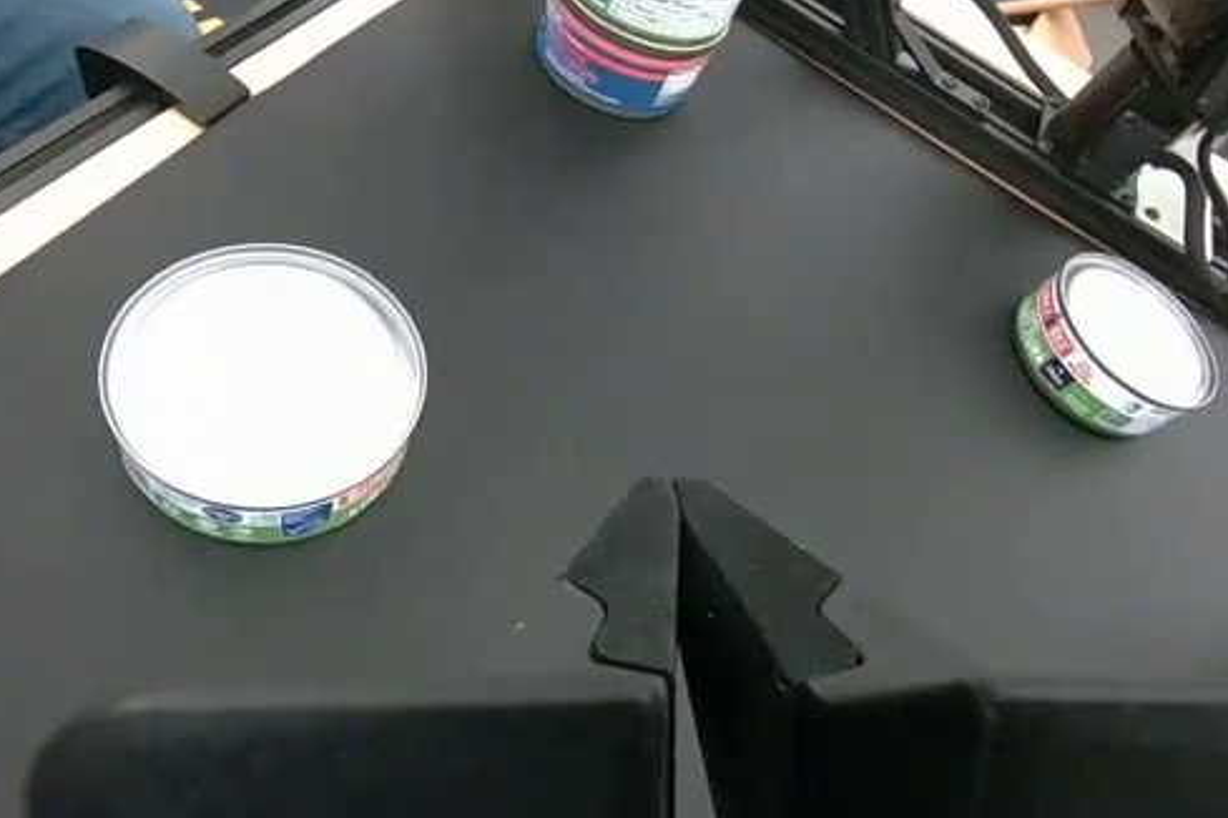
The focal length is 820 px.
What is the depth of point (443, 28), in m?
0.373
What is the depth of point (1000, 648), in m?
0.295
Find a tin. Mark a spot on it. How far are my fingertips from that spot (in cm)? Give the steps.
Where the fingertips would meet: at (676, 509), depth ~ 10.9 cm
Tin: at (262, 365), depth ~ 22.6 cm
Ahead = object depth - fingertip depth = 22.6 - 10.9 = 11.7 cm
Right of the fingertips ~ -10.4 cm
Down from the fingertips ~ -2.0 cm
Distance = sqrt(ahead**2 + right**2 + down**2) = sqrt(11.7**2 + (-10.4)**2 + (-2.0)**2) = 15.8 cm
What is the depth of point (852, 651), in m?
0.062
